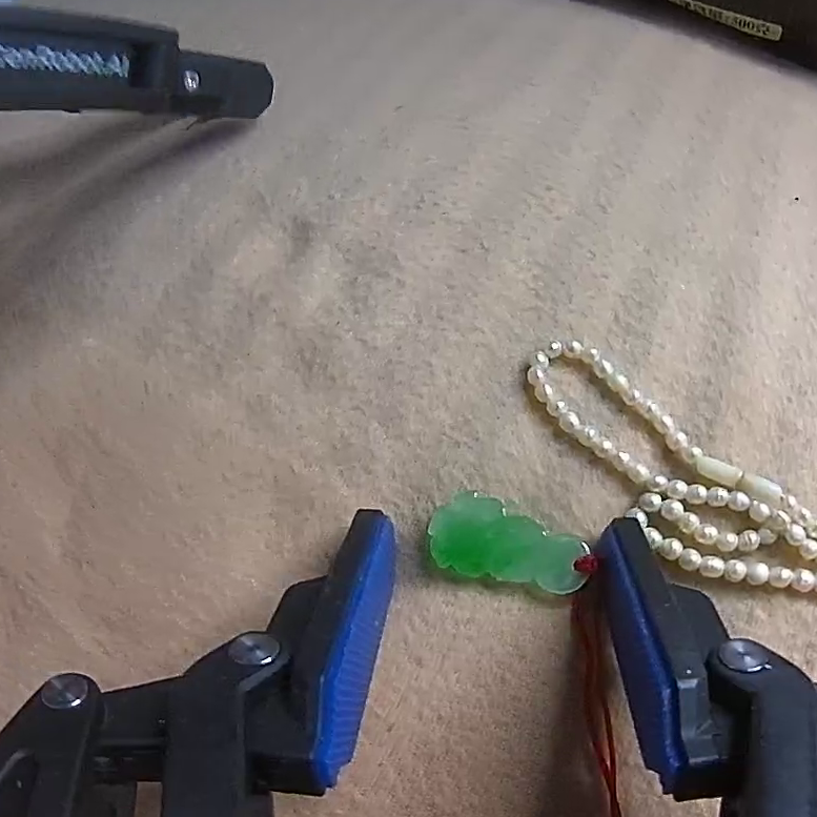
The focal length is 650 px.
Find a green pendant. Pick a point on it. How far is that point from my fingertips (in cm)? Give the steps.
Where the fingertips would meet: pixel (493, 539), depth ≈ 12.9 cm
Green pendant: pixel (473, 534), depth ≈ 11.8 cm
Ahead = object depth - fingertip depth = 11.8 - 12.9 = -1.1 cm
Right of the fingertips ≈ -0.4 cm
Down from the fingertips ≈ -0.4 cm
Straight-line distance = sqrt(ahead^2 + right^2 + down^2) = sqrt((-1.1)^2 + (-0.4)^2 + (-0.4)^2) = 1.2 cm
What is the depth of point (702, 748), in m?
0.061
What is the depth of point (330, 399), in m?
0.137
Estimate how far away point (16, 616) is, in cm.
10.8
